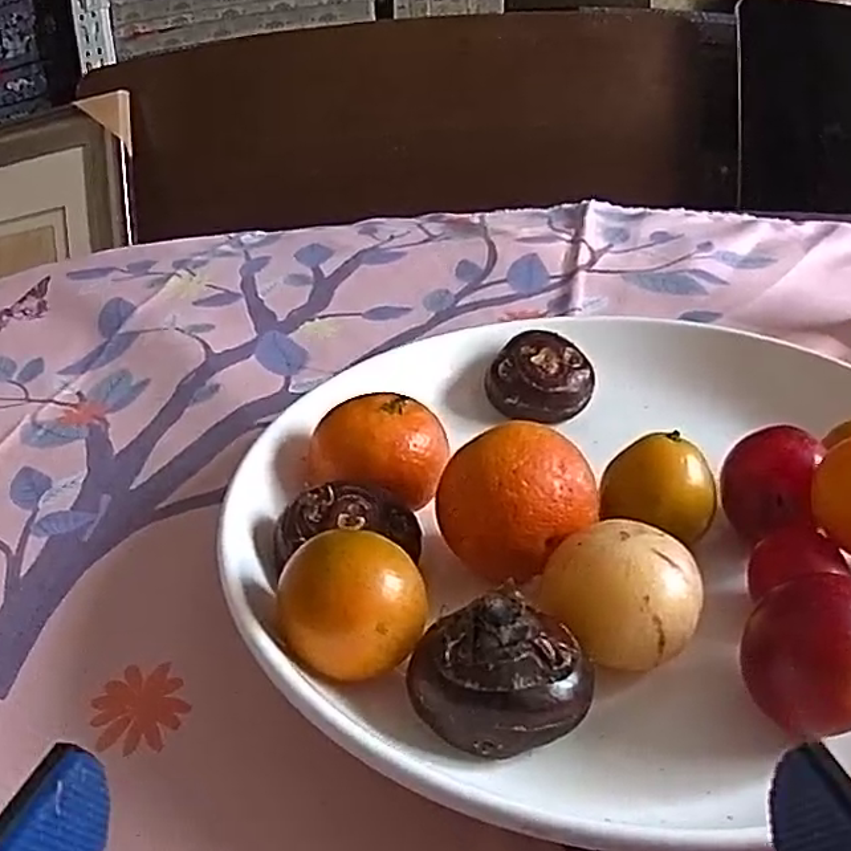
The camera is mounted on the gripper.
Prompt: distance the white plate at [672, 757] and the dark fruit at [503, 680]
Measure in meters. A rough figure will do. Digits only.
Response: 0.05

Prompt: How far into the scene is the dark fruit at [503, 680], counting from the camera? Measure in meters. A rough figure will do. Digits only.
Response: 0.18

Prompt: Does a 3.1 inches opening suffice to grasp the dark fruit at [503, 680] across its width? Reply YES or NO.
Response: YES

